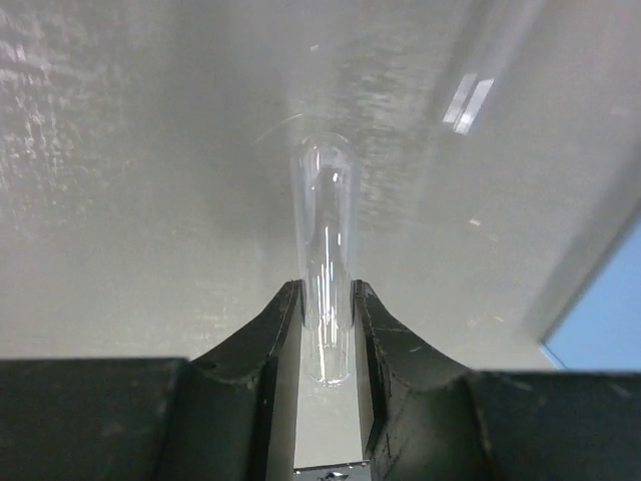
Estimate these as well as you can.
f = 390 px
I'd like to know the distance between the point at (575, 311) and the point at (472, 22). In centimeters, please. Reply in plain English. That's roughly 17.7 cm.
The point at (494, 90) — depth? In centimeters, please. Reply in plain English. Somewhere near 15.6 cm.
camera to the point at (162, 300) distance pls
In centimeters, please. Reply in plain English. About 17.5 cm.
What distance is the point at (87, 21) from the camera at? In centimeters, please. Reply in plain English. Roughly 11.8 cm from the viewpoint.
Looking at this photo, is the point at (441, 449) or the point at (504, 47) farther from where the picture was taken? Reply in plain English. The point at (504, 47) is more distant.
